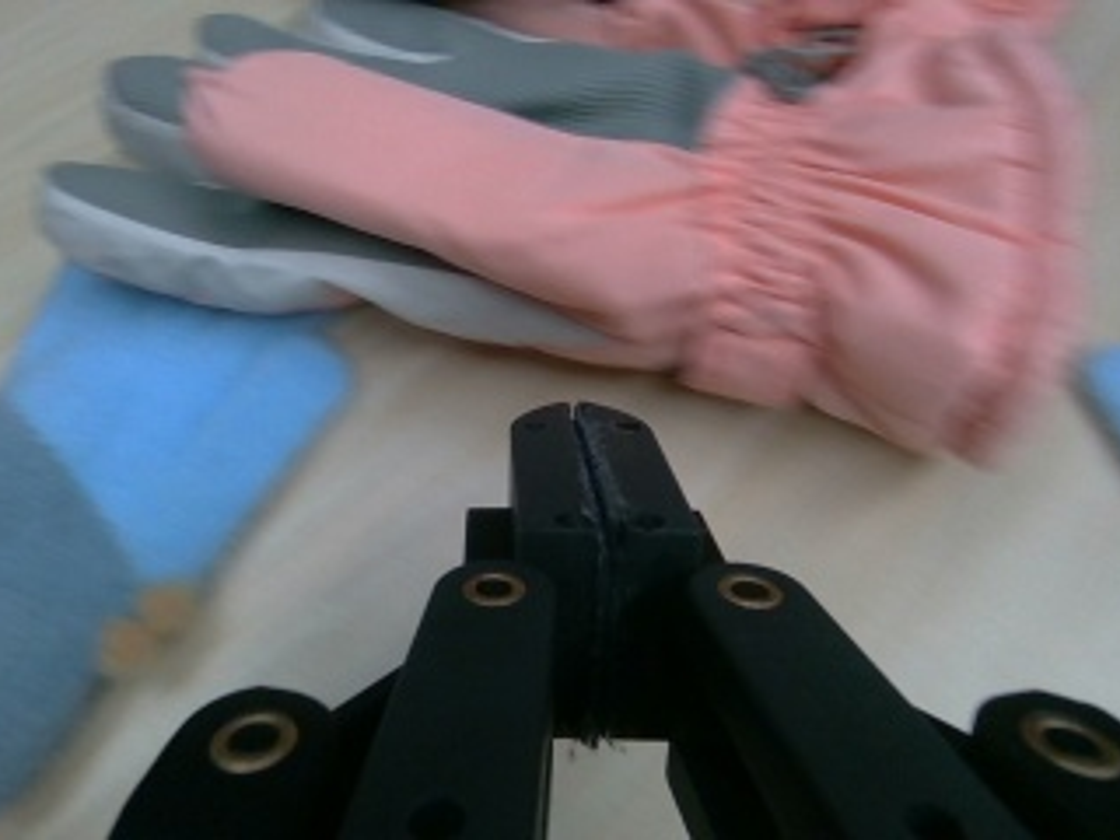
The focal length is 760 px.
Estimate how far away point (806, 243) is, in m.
0.139
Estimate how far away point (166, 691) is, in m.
0.145
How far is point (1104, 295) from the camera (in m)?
0.184
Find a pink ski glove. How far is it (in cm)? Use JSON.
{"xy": [820, 257], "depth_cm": 13.8}
